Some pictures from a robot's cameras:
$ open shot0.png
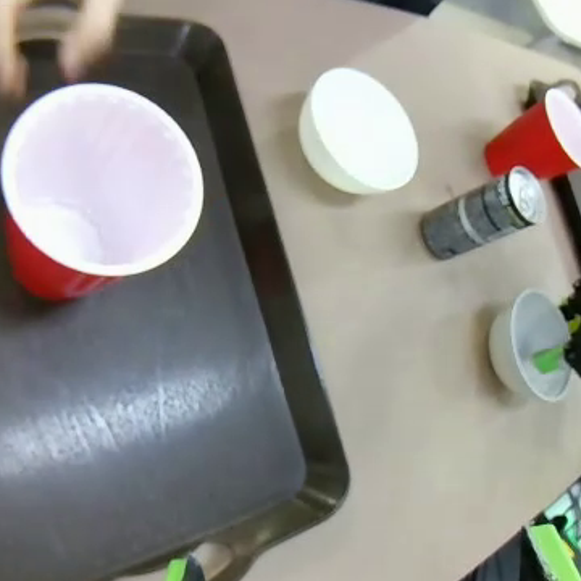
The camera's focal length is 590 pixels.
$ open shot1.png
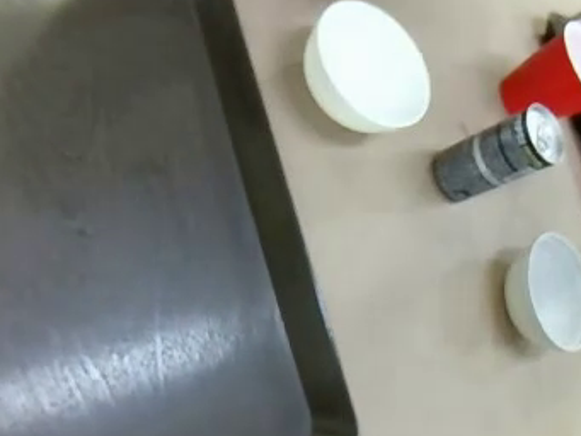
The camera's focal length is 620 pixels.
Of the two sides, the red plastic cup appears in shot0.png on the right.
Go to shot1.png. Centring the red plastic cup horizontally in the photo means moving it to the left.
